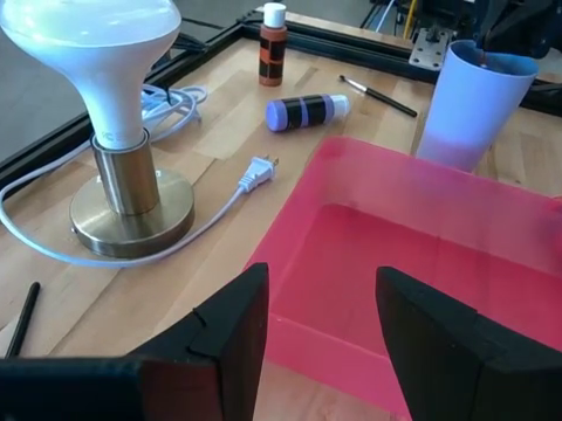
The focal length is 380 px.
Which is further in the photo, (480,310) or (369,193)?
(369,193)

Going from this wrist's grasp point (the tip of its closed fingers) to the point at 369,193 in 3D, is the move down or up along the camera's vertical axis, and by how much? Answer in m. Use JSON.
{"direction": "up", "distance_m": 0.035}

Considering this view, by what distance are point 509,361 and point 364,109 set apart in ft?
1.58

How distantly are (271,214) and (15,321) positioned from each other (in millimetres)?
202

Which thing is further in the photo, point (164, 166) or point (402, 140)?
point (402, 140)

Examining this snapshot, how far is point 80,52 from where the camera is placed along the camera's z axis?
19.1cm

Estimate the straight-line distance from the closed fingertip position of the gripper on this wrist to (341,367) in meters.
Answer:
0.12

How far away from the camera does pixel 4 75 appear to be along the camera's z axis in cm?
219.0

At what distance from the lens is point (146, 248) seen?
292 mm

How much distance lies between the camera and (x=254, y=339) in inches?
3.29

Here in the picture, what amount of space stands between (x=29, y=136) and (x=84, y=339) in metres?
1.93

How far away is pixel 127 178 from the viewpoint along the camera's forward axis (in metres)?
0.28

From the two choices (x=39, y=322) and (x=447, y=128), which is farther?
(x=447, y=128)

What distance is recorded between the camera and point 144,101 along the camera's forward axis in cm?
39.9

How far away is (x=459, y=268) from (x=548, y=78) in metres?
0.49

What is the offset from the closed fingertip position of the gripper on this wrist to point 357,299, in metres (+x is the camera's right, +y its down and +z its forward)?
(0.045, 0.047, 0.175)

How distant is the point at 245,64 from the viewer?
56.8 centimetres

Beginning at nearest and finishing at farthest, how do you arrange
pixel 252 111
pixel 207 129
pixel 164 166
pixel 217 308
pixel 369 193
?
pixel 217 308, pixel 369 193, pixel 164 166, pixel 207 129, pixel 252 111

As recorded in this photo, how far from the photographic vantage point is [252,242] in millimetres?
318

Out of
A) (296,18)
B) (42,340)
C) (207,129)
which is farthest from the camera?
(296,18)

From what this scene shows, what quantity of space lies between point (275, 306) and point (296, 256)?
0.165 ft

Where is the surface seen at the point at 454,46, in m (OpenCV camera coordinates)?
(0.160, -0.152, 0.345)

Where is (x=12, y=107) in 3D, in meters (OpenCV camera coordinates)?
(-1.381, -0.533, 1.965)

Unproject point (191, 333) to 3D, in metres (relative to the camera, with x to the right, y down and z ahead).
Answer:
(-0.016, 0.022, 0.066)

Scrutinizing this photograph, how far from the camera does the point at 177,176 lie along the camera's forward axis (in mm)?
345

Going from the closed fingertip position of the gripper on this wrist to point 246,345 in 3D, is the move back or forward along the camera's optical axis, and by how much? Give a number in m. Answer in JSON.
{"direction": "back", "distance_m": 0.033}

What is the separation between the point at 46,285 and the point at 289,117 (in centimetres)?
28.5
